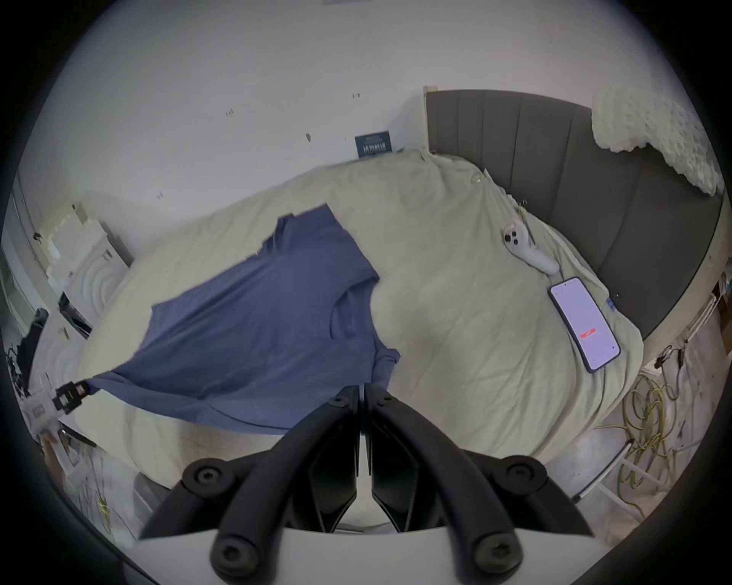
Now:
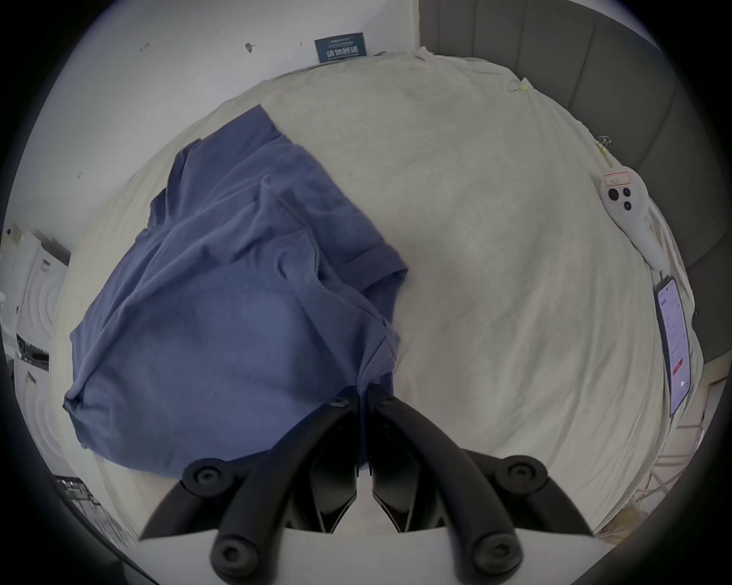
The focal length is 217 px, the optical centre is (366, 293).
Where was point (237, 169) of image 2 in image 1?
[318, 236]
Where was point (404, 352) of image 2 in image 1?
[376, 300]
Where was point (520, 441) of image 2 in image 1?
[420, 336]
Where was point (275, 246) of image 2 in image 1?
[336, 268]
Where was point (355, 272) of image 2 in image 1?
[363, 277]
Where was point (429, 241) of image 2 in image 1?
[391, 268]
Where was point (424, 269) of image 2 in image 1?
[387, 277]
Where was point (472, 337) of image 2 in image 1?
[400, 297]
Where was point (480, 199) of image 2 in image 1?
[416, 253]
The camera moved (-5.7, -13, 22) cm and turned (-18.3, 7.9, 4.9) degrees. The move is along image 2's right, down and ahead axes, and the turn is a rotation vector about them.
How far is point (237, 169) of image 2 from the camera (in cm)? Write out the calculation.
Same point in image 1: (318, 236)
Lens distortion: too large to triangulate
Estimated depth ≈ 16.6 cm
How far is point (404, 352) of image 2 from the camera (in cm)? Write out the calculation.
Same point in image 1: (376, 300)
Lens distortion: small
Corrected for the turn = (376, 300) rotated by (18.3, -7.9, -4.9) degrees = (343, 229)
Disparity in y = 229 - 352 = -123 px
Pixels from centre = 229 - 293 = -64 px
Depth = (focal length · move down - pixels from centre · move ahead) / disparity = (217 · (-13) - (-64) · 22) / (-123) = (-2821 - (-1408)) / (-123) = -1413 / (-123) = 11.5 cm
